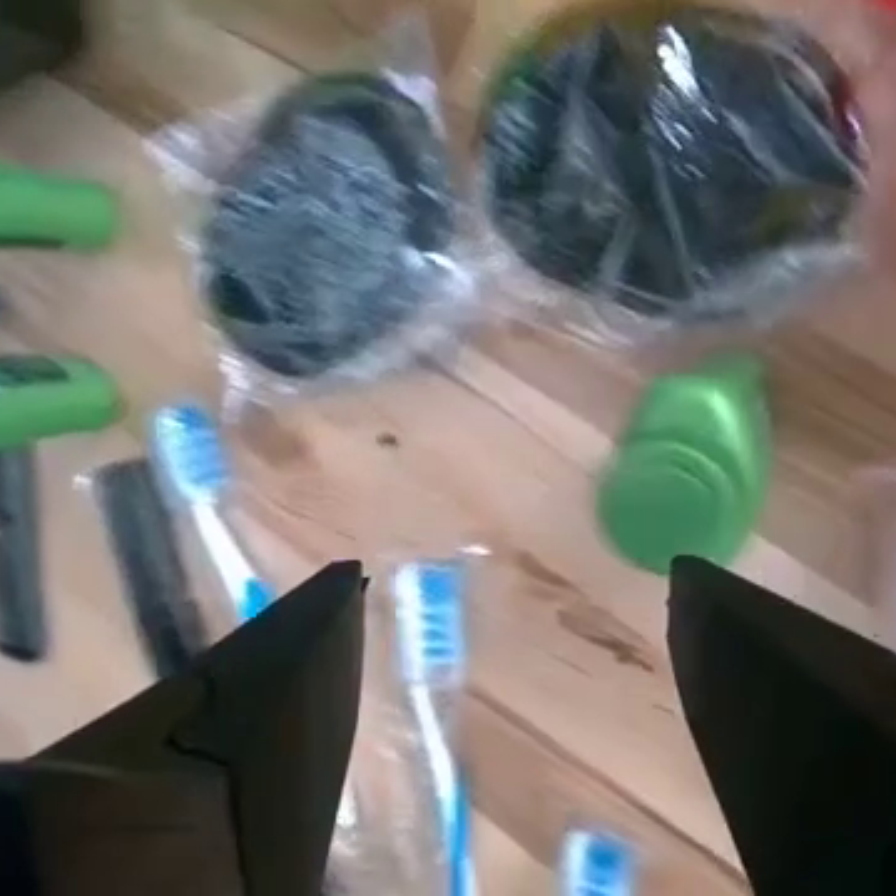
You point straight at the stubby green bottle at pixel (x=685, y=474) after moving 1 in right and 0 in up.
